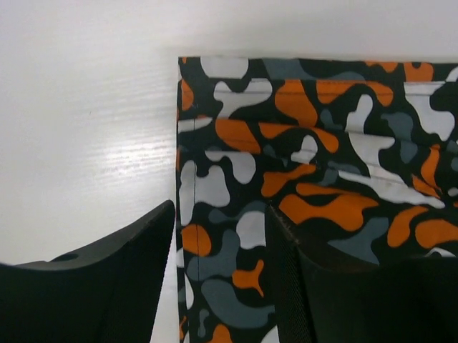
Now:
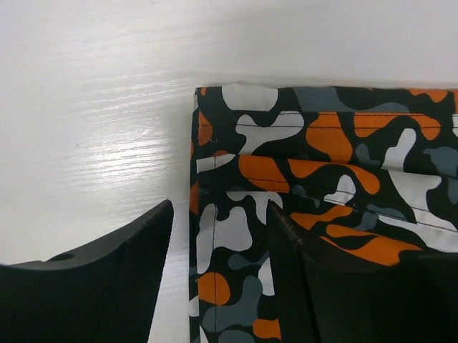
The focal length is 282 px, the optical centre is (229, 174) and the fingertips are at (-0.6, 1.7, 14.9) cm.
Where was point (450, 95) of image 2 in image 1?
[400, 66]
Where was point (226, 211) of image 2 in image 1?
[205, 169]
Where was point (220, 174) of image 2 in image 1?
[198, 135]
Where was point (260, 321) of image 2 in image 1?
[238, 272]
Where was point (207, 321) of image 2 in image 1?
[191, 270]
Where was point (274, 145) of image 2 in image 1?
[247, 110]
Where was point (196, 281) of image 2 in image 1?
[180, 233]
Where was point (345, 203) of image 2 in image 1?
[309, 161]
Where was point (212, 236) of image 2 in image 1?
[193, 191]
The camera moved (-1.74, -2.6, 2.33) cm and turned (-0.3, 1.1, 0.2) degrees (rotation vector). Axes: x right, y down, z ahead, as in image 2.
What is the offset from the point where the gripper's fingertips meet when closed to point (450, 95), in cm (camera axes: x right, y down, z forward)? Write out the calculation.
Match in image 1: (400, 66)
Lens distortion: small
Corrected for the turn = (400, 66) rotated by (0.3, -1.1, -0.2) degrees = (393, 65)
Shift in x = 393 - 450 = -57 px
Pixels from centre = 393 - 229 = 164 px
Depth = (focal length * move right - pixels from centre * move ahead) / shift = (282 * (-1.74) - 164 * 2.33) / (-57) = (-490.68 - 382.12) / (-57) = -872.8 / (-57) = 15.3 cm
Right of the camera ~ 12.2 cm
Down from the camera ~ -4.3 cm
Offset = (right, down, depth) - fingertips = (12.2, -4.3, 15.3) - (-0.6, 1.7, 14.9) = (12.8, -6.0, 0.4) cm
Between the fingers? no
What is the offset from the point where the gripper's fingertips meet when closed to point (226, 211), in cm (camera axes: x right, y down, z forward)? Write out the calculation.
Match in image 1: (205, 169)
Lens distortion: small
Corrected for the turn = (205, 169) rotated by (0.3, -1.1, -0.2) degrees = (200, 168)
Shift in y = 168 - 211 = -43 px
Pixels from centre = 168 - 174 = -6 px
Depth = (focal length * move down - pixels from centre * move ahead) / shift = (282 * (-2.6) - (-6) * 2.33) / (-43) = (-733.2 - (-13.98)) / (-43) = -719.22 / (-43) = 16.7 cm
Right of the camera = (x - centre x) * depth / focal length = (226 - 229) * 16.7 / 282 = -0.2 cm
Down from the camera = (y - centre y) * depth / focal length = (211 - 174) * 16.7 / 282 = 2.2 cm
Offset = (right, down, depth) - fingertips = (-0.2, 2.2, 16.7) - (-0.6, 1.7, 14.9) = (0.4, 0.5, 1.8) cm
Between the fingers? maybe
